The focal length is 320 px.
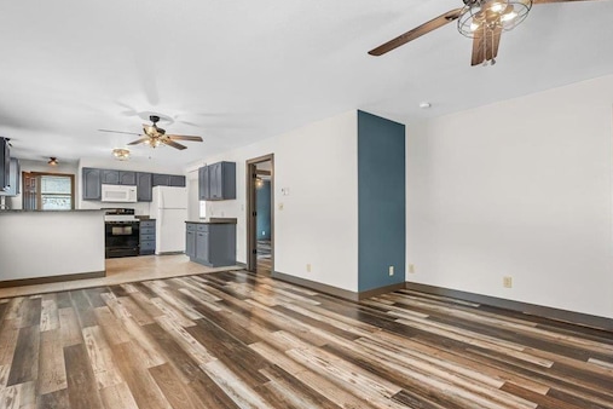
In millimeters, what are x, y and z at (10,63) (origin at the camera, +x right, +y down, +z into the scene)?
(-2526, -1197, 2538)

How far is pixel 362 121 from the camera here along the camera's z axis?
13.0 ft

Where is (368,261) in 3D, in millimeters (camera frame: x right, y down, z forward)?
(750, 719, 3979)

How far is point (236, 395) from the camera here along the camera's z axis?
1.78 meters

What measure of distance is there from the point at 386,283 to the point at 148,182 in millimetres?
6568

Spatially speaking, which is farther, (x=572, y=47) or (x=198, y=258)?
(x=198, y=258)

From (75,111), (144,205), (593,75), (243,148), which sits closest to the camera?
(593,75)

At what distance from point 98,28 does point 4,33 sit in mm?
706

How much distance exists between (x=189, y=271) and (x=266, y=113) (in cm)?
316

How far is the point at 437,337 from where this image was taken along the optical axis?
9.03 feet

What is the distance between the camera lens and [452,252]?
13.5ft

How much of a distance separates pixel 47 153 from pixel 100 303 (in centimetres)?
477

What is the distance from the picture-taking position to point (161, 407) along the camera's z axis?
1.63 metres

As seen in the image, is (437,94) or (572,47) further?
(437,94)

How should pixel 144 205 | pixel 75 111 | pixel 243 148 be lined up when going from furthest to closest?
pixel 144 205
pixel 243 148
pixel 75 111

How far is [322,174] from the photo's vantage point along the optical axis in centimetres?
435

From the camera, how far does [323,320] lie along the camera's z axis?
123 inches

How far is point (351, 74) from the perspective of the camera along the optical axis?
116 inches

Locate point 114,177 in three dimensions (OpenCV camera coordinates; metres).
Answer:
(-4.73, -0.66, 7.44)

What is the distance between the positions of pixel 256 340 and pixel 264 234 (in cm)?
865

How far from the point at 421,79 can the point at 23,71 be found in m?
3.65

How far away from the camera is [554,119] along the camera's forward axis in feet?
11.2
